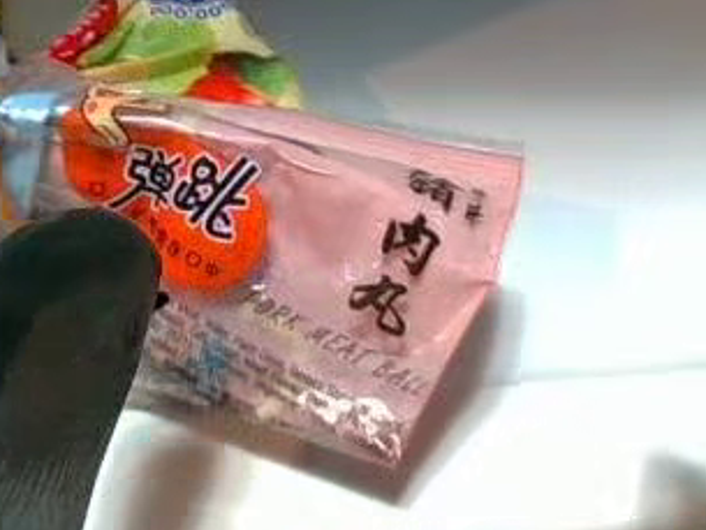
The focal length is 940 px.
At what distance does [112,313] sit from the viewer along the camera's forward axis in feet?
0.300

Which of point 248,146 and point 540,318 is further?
point 540,318

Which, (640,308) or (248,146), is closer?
(248,146)

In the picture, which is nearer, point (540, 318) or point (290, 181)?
point (290, 181)

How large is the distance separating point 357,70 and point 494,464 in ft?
0.359

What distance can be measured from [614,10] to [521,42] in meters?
0.042

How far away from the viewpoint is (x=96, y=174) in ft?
0.426

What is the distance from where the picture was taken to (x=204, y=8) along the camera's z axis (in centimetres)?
15.3

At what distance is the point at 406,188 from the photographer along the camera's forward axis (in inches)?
5.10

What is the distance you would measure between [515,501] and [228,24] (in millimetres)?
88

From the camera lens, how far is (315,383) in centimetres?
13.7

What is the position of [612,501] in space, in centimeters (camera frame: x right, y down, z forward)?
(4.0, 3.6, 14.6)

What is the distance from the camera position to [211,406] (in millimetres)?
142

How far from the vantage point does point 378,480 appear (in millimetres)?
141

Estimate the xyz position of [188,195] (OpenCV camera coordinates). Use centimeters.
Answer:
(-2.3, -1.0, 13.1)

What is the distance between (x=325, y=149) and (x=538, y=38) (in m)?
0.140

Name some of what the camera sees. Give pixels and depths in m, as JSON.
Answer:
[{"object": "pink packet", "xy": [315, 276], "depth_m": 0.132}]

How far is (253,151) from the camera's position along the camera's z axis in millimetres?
129
